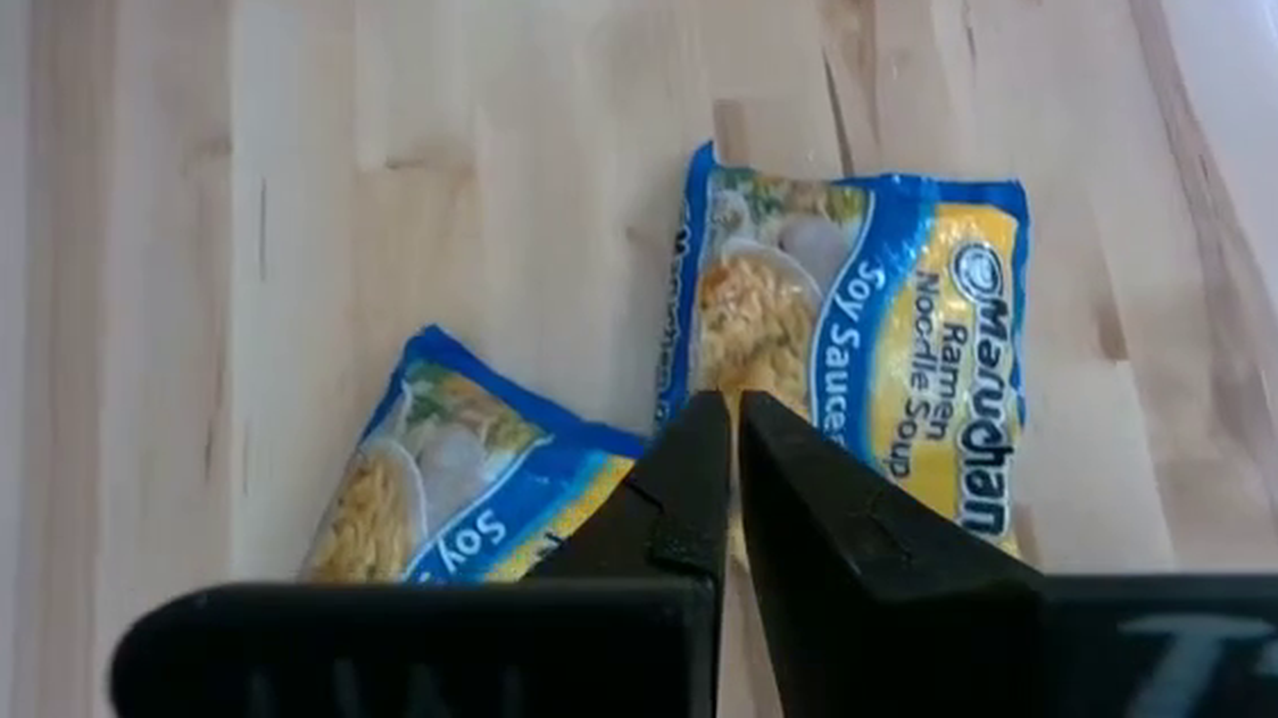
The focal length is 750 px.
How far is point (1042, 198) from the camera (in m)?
0.263
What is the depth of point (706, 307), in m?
0.234
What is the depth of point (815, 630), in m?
0.068
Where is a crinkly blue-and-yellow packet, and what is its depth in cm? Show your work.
Position in the image: (849, 278)
Edges: (670, 322), (1019, 366)
Size in pixels = sqrt((1019 - 670)**2 + (366 - 322)**2) = 352 px
True size ~ 11.1 cm
Depth = focal length * true size / size in pixels = 750 * 11.1 / 352 = 23.7 cm
